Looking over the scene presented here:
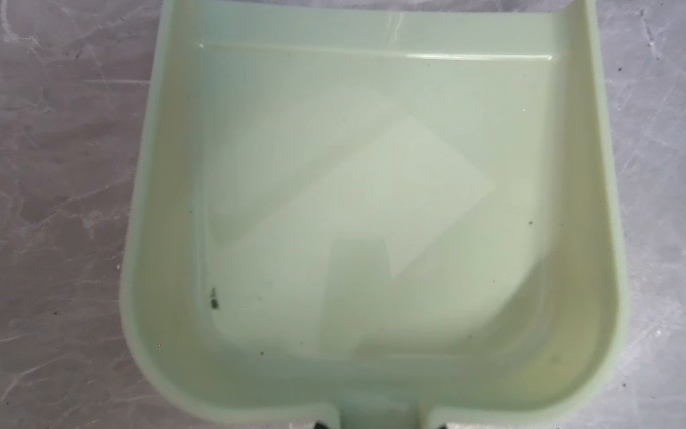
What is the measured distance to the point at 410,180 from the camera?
0.358ft

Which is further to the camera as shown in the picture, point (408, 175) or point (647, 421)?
point (647, 421)

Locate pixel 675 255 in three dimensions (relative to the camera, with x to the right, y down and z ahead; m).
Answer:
(0.133, 0.015, 0.130)

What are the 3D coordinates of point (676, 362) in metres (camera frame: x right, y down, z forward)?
(0.135, 0.056, 0.130)

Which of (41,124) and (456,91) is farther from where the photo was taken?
(41,124)

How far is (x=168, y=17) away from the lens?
0.111 m

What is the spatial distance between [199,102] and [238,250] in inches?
1.75

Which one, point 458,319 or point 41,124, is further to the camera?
point 41,124

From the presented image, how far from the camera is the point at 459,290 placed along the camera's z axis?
0.337 ft

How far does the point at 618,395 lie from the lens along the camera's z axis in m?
0.135

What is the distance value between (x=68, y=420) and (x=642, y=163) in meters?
0.275

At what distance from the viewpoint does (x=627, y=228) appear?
0.134 m

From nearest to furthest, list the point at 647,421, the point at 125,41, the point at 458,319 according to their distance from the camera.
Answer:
the point at 458,319, the point at 647,421, the point at 125,41

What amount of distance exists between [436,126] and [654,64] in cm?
10.2

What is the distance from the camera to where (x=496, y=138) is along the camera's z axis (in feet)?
0.351

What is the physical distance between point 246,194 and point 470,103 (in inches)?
2.91

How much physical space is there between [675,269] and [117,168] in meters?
0.242

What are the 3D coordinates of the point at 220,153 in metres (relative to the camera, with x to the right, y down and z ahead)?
(-0.037, -0.017, 0.114)

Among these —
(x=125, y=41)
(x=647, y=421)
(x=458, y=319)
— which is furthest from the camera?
(x=125, y=41)

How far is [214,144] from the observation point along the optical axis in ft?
0.375

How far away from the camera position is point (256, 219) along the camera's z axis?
11.1cm

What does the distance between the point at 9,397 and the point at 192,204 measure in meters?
0.160

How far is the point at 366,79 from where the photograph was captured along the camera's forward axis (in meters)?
0.113
